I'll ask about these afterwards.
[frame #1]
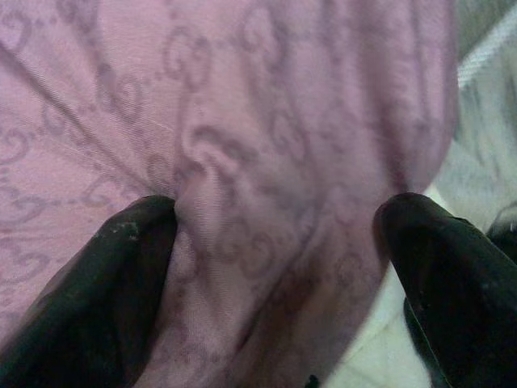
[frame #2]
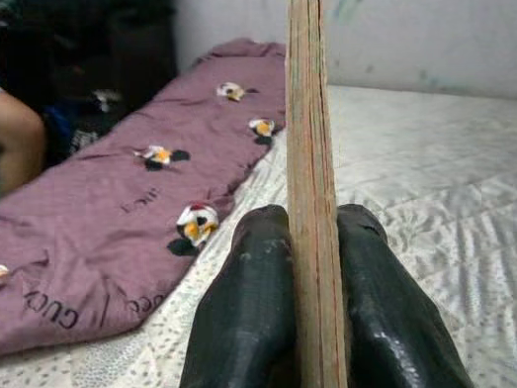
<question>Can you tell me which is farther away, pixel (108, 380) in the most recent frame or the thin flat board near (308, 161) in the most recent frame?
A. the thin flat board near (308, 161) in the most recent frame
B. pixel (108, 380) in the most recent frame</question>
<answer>B</answer>
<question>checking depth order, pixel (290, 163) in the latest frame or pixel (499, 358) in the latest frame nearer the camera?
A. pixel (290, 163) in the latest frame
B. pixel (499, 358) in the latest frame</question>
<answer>A</answer>
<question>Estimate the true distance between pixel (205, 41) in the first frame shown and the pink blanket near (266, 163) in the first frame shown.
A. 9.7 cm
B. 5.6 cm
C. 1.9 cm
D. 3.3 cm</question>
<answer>D</answer>
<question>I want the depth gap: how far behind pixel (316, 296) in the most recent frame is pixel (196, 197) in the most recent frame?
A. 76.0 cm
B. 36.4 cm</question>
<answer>A</answer>
